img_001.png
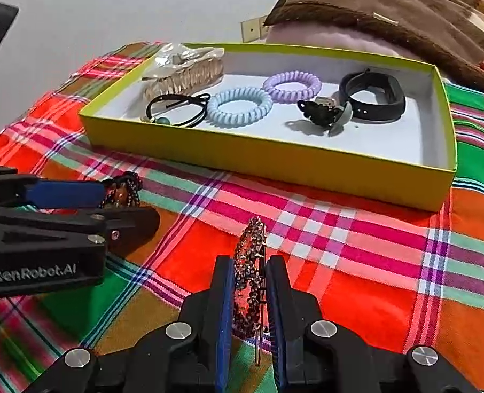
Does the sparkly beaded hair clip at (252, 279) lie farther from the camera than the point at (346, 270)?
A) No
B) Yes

A) No

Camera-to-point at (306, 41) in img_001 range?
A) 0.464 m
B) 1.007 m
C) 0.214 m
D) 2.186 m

A) 0.464 m

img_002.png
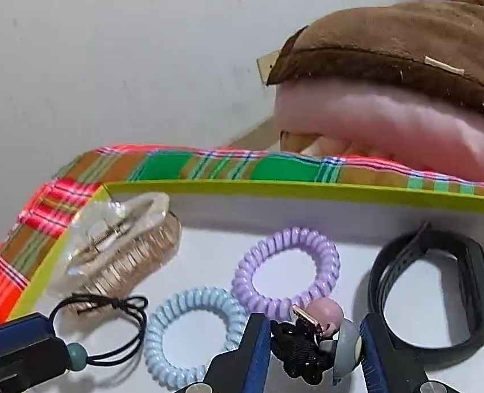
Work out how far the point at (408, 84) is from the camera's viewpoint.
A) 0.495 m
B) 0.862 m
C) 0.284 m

C) 0.284 m

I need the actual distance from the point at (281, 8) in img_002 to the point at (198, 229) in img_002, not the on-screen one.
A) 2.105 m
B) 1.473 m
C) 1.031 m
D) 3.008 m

C) 1.031 m

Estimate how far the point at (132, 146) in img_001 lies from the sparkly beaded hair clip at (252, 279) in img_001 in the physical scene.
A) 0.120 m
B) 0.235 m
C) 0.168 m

C) 0.168 m

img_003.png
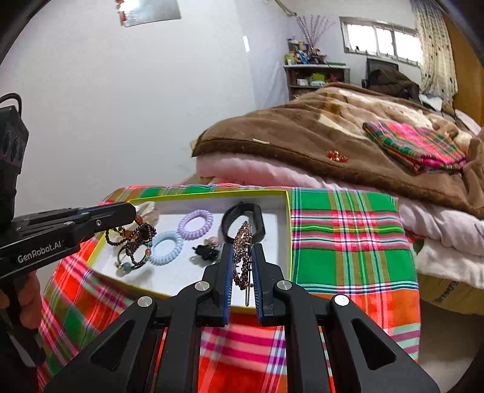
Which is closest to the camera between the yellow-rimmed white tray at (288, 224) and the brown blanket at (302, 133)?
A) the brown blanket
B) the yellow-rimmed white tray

B) the yellow-rimmed white tray

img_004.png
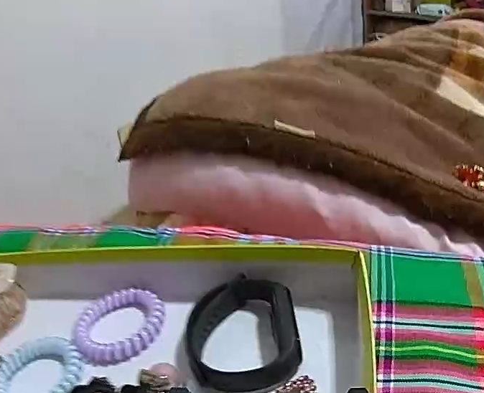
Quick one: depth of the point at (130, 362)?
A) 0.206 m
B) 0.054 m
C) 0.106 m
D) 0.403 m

A) 0.206 m

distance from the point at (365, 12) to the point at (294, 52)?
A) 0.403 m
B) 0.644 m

B) 0.644 m

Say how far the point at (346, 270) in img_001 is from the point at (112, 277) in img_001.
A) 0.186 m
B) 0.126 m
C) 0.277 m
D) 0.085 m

B) 0.126 m

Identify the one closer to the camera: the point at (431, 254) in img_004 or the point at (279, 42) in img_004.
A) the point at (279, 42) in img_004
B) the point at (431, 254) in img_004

B) the point at (431, 254) in img_004

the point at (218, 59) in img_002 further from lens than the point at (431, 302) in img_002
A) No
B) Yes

B) Yes

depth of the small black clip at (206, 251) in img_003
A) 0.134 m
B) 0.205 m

B) 0.205 m

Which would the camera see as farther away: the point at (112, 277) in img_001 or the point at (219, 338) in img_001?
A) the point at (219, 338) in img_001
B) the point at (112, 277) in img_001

B) the point at (112, 277) in img_001

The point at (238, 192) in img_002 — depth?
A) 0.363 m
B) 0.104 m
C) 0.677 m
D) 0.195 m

D) 0.195 m

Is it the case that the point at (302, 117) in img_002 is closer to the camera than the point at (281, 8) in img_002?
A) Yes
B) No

A) Yes

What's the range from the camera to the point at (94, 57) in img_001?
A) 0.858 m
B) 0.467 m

A) 0.858 m

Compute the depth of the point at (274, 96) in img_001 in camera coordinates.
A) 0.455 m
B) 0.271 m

B) 0.271 m

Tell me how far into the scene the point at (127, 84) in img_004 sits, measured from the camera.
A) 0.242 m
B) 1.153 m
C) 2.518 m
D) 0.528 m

B) 1.153 m

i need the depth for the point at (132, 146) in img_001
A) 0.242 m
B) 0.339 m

A) 0.242 m

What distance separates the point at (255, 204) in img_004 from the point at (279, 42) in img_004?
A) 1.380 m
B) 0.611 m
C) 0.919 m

A) 1.380 m

